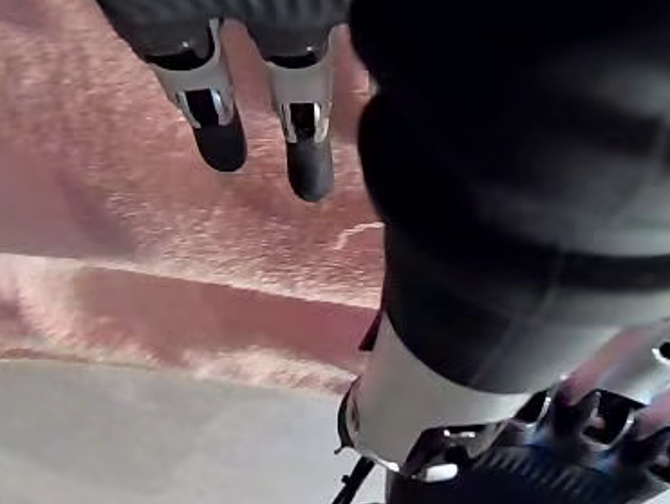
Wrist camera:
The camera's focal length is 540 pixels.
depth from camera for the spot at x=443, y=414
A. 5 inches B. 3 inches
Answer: A.
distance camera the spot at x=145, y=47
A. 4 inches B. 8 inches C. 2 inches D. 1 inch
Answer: A.
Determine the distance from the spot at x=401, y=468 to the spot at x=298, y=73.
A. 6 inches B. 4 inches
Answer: B.
